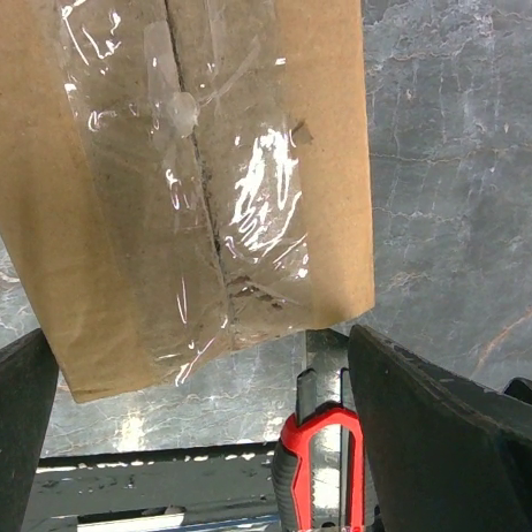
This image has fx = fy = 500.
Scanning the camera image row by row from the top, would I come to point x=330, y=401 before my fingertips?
No.
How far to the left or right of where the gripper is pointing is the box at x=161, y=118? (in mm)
8 millimeters to the left.
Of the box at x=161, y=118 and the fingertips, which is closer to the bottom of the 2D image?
The fingertips.
